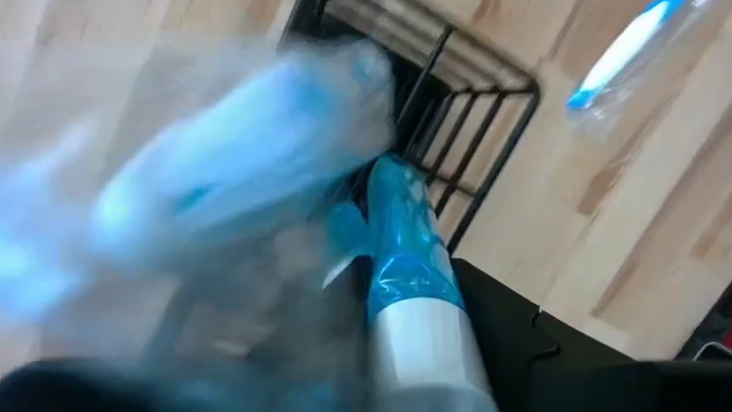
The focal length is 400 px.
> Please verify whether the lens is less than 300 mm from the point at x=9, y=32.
yep
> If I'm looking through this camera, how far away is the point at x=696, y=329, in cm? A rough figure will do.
29 cm
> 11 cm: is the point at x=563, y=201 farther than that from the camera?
yep
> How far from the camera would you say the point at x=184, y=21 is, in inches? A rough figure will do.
7 in
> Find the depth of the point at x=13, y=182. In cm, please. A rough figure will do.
19 cm
